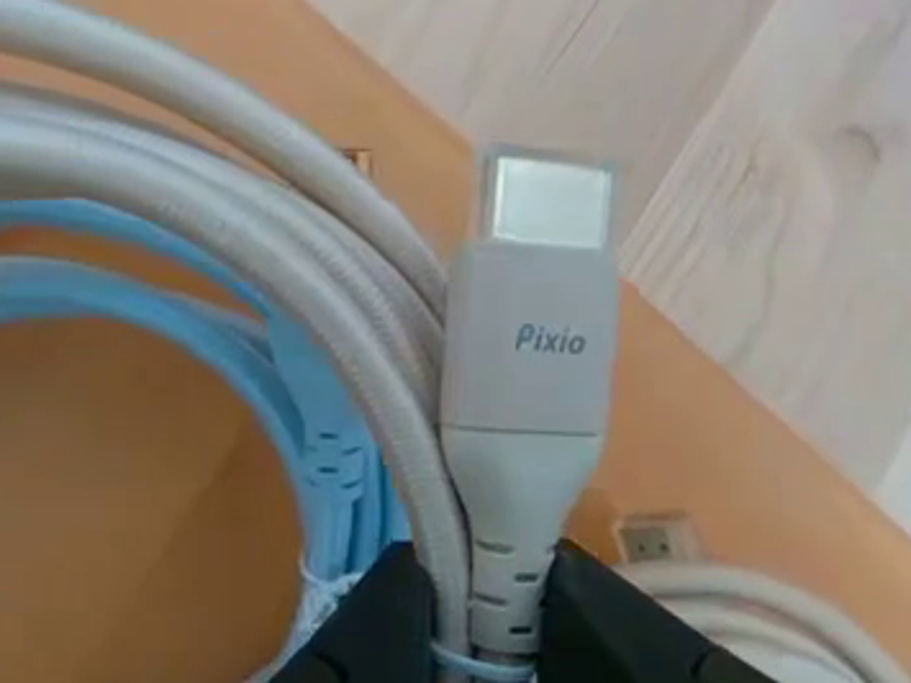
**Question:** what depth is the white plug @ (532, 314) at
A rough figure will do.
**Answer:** about 9 centimetres

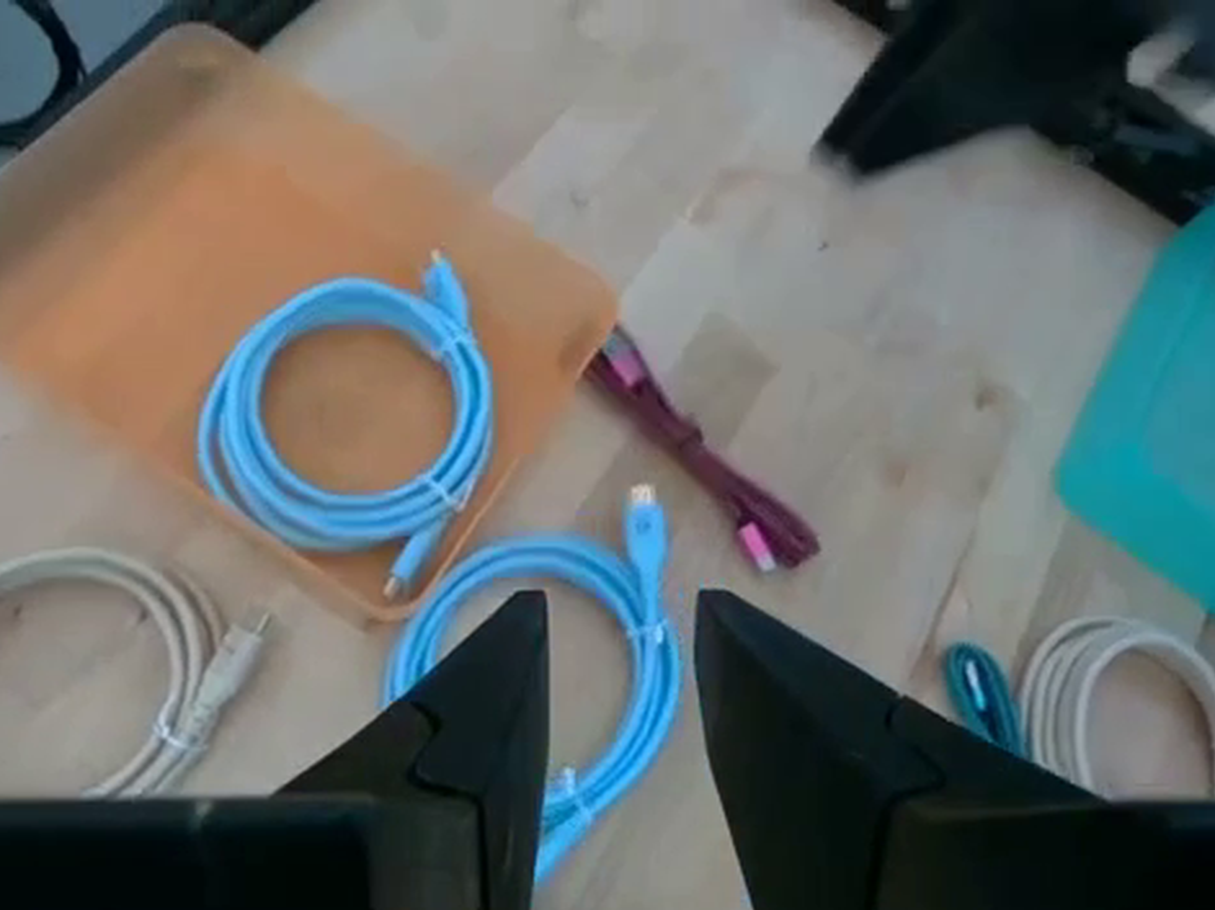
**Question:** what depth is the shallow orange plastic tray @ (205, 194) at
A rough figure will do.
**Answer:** about 44 centimetres

